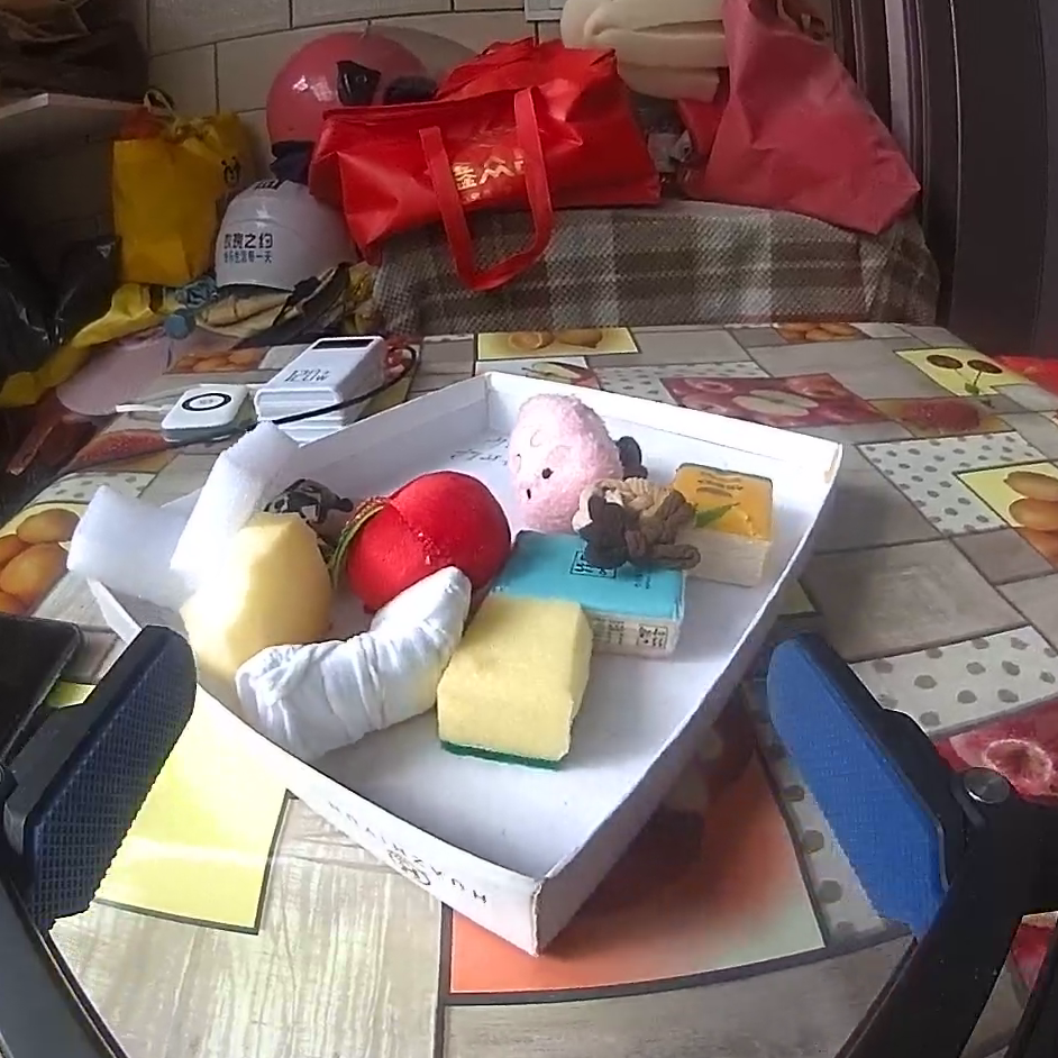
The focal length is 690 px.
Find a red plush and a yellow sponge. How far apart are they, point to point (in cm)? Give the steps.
Red plush: pixel (443, 518), depth ≈ 26.0 cm
Yellow sponge: pixel (511, 685), depth ≈ 21.2 cm
Difference in the image plane ≈ 5.5 cm
Depth difference = 26.0 - 21.2 = 4.8 cm
Straight-line distance = √(difference in the image plane² + depth difference²) = √(5.5² + 4.8²) = 7.3 cm
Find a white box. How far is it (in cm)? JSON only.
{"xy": [511, 842], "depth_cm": 18.5}
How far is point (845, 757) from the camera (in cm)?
7.6
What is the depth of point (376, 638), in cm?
22.2
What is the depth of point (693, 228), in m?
0.785
